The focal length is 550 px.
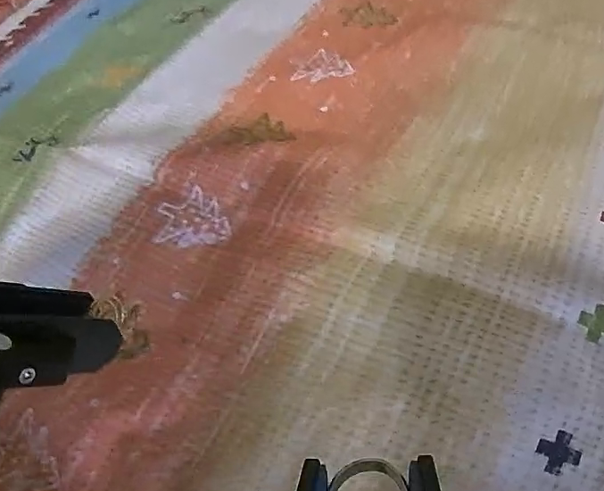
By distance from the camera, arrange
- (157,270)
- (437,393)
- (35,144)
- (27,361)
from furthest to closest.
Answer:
(35,144), (157,270), (437,393), (27,361)

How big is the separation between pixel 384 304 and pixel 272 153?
11.2 cm

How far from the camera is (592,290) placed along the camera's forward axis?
0.668 feet

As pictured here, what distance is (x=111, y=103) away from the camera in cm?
34.5

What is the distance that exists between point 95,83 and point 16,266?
0.529ft

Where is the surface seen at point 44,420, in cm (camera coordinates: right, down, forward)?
(-11.3, 6.9, 20.9)

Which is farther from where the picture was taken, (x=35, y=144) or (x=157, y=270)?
(x=35, y=144)

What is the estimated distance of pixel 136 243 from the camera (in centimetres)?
26.4

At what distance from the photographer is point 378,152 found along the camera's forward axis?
0.905 ft

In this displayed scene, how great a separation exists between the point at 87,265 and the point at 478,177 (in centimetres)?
19.5

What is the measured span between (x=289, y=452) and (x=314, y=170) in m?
0.142

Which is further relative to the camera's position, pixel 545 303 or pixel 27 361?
pixel 545 303

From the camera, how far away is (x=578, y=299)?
0.202 m

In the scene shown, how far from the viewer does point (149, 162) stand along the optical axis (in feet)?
0.982

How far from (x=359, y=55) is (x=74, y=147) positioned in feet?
0.607

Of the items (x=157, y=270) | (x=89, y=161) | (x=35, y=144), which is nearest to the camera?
(x=157, y=270)

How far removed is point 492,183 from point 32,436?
0.777 ft

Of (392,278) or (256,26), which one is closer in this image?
(392,278)

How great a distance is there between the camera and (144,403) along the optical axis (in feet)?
0.690

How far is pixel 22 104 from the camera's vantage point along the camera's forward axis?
1.249ft

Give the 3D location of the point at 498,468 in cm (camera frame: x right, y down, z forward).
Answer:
(6.7, 7.5, 16.8)

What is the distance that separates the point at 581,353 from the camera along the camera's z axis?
0.616 ft

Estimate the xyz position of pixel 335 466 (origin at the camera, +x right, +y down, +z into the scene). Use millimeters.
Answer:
(11, 77, 181)
